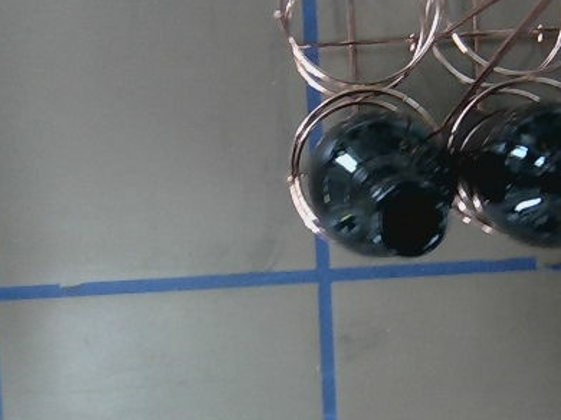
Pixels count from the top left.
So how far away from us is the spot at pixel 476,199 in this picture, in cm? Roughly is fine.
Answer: Roughly 33 centimeters.
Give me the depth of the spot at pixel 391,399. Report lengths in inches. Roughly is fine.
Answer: Roughly 19 inches.
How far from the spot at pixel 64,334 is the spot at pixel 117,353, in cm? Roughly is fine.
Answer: Roughly 4 centimeters.
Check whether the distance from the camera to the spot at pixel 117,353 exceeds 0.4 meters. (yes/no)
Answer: Yes.
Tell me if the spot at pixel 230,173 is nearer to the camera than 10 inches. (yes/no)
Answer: No.
